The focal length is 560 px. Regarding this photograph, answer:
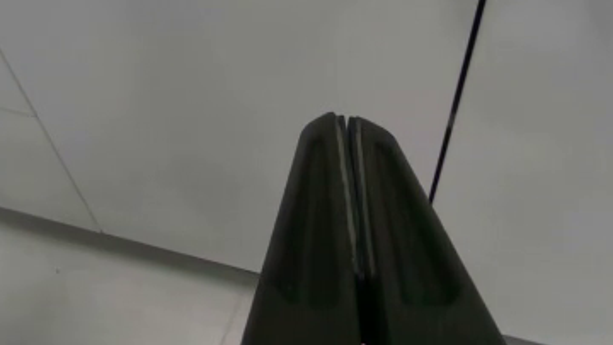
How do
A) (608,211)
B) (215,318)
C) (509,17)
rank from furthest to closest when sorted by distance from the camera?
1. (215,318)
2. (608,211)
3. (509,17)

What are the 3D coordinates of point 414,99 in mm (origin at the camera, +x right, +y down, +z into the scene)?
(82, -55, 420)

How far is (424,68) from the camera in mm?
395

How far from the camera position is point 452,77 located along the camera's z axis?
0.395 meters

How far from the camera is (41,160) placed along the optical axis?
626 mm

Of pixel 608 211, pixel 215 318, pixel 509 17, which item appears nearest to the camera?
pixel 509 17

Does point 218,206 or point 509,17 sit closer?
point 509,17

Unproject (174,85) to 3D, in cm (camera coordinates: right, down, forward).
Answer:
(-11.1, -7.4, 47.2)

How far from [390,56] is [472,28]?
0.060 m

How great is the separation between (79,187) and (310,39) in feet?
1.271

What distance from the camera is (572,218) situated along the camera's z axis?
479 mm

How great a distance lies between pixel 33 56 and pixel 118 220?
0.260m

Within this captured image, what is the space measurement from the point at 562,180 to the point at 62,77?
0.438 m

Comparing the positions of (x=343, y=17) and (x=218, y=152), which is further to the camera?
(x=218, y=152)

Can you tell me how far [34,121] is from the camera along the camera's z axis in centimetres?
56.7

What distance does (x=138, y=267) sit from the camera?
807 millimetres

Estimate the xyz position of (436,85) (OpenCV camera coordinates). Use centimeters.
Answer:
(9.5, -6.3, 40.5)

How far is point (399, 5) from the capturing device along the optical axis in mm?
359

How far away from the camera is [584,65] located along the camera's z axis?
359mm

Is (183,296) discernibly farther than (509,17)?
Yes

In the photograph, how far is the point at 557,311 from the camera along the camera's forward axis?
60.3 cm

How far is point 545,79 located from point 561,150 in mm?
74

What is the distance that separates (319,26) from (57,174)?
0.403m
